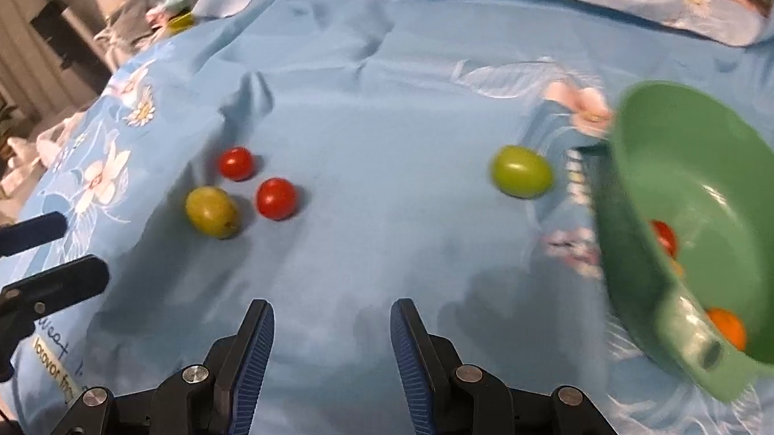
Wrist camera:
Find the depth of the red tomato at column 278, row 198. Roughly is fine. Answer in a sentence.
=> The distance from the camera to the red tomato at column 278, row 198 is 23 centimetres.
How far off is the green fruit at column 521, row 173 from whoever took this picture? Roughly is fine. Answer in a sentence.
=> From where the picture was taken, the green fruit at column 521, row 173 is about 20 centimetres away.
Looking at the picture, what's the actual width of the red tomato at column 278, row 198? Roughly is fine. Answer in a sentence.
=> A grasp on the red tomato at column 278, row 198 requires a jaw opening of about 3 centimetres.
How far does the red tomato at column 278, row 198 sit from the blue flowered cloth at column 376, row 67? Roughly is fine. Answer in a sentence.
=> Measured in 3D, the distance from the blue flowered cloth at column 376, row 67 to the red tomato at column 278, row 198 is 15 centimetres.
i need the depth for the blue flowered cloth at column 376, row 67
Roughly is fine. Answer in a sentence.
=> Looking through the camera, the blue flowered cloth at column 376, row 67 is about 29 centimetres away.
